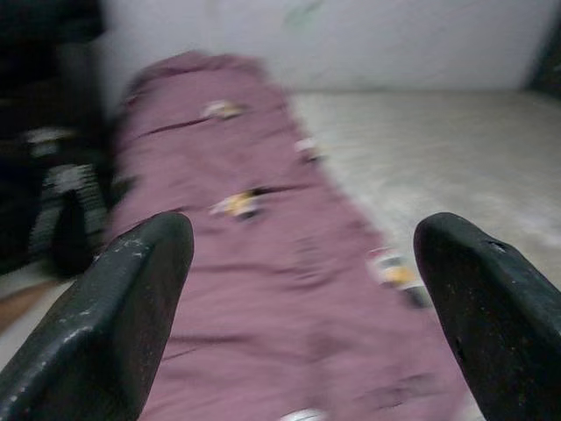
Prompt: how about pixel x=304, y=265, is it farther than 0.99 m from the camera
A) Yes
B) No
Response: B

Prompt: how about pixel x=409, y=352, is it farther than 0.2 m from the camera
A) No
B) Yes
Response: B

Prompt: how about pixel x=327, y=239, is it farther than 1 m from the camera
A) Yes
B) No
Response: B

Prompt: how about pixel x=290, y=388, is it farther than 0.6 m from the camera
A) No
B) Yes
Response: A

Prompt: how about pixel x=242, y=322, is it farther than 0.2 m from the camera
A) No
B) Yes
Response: B

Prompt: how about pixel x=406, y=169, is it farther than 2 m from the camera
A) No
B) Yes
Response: A

